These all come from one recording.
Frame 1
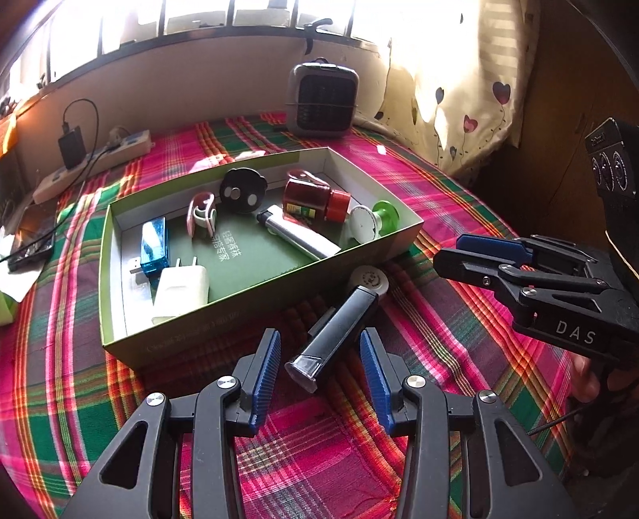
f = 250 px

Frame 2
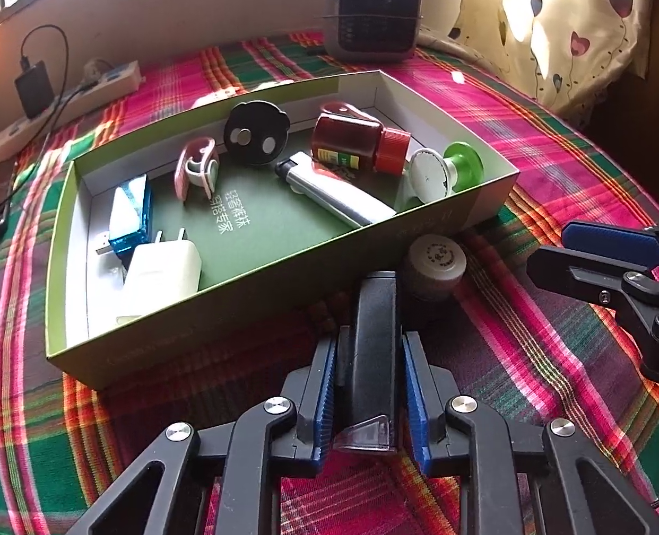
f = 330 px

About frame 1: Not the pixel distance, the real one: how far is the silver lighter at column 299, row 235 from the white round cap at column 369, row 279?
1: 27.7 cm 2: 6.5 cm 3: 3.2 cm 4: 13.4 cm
2: 6.5 cm
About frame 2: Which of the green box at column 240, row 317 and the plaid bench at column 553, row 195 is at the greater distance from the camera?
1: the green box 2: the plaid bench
2: the plaid bench
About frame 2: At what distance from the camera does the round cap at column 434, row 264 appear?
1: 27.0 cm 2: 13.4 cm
2: 13.4 cm
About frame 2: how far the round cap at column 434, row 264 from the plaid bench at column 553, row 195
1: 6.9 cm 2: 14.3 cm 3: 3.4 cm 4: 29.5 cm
2: 14.3 cm
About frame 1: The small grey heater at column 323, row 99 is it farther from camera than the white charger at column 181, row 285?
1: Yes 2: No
1: Yes
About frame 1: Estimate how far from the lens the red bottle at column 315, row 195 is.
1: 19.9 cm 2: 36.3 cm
1: 19.9 cm
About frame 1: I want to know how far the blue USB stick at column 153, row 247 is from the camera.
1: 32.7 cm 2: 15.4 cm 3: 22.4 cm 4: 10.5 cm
2: 15.4 cm
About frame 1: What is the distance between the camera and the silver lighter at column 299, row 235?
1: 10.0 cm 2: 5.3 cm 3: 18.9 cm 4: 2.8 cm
3: 18.9 cm
